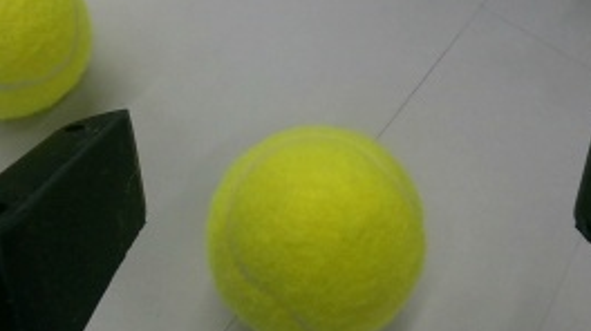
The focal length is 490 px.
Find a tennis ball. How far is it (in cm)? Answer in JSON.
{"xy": [314, 224], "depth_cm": 12.0}
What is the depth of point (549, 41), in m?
0.25
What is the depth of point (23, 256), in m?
0.06
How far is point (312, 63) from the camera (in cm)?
22.4
